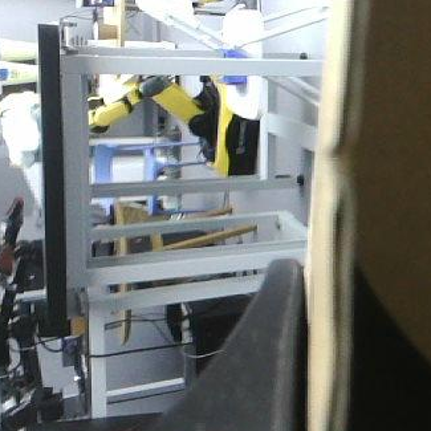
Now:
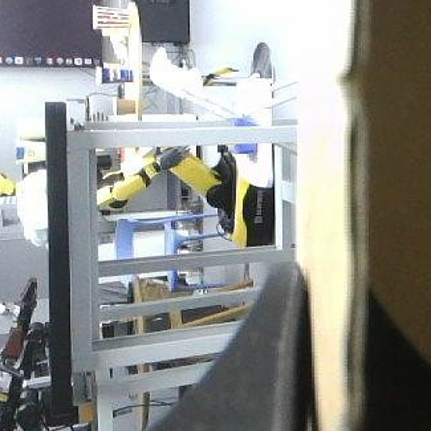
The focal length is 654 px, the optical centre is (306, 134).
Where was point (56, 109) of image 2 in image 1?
[49, 32]
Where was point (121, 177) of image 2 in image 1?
[101, 102]
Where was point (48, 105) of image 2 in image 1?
[41, 27]
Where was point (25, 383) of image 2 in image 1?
[18, 297]
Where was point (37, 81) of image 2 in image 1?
[9, 1]
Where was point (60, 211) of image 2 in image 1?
[54, 134]
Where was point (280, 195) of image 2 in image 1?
[265, 127]
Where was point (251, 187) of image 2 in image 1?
[235, 118]
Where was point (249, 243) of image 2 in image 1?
[231, 172]
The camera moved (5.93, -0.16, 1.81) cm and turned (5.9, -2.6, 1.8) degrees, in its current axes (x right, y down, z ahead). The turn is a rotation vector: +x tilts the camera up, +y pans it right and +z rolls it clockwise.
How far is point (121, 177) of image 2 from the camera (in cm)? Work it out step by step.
In image 1: (101, 102)
Lens distortion: small
With the camera's turn undone = (101, 102) rotated by (-5.9, 2.6, -1.8) degrees = (133, 175)
Disparity in x = 133 - 121 = 12 px
Pixels from centre = 133 - 306 = -173 px
Depth = (focal length * move right - pixels from centre * move ahead) / disparity = (654 * 5.93 - (-173) * 1.81) / 12 = (3878.22 - (-313.13)) / 12 = 4191.35 / 12 = 349.3 cm
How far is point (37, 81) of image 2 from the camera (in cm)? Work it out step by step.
In image 1: (9, 1)
Lens distortion: small
With the camera's turn undone = (9, 1) rotated by (-5.9, 2.6, -1.8) degrees = (45, 80)
Disparity in x = 45 - 37 = 8 px, too small to triangulate
Depth by eye ~ 490.7 cm
